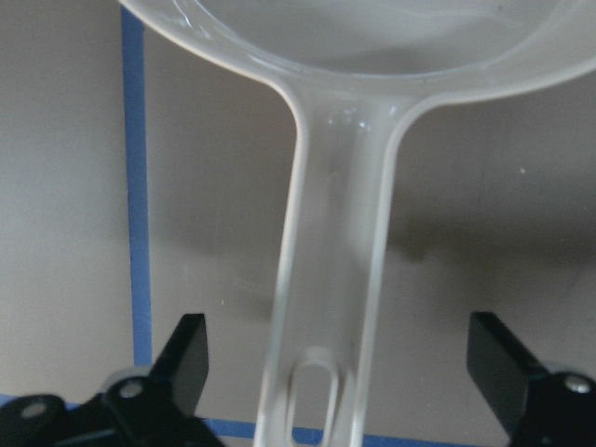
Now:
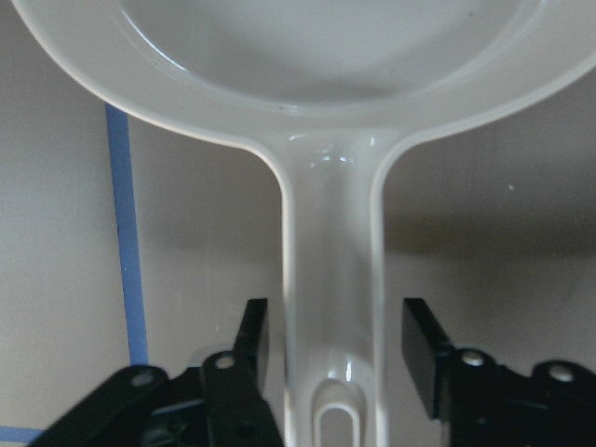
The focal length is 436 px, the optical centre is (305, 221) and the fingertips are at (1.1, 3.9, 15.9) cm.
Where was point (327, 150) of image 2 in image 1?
[348, 110]
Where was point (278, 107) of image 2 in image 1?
[305, 68]
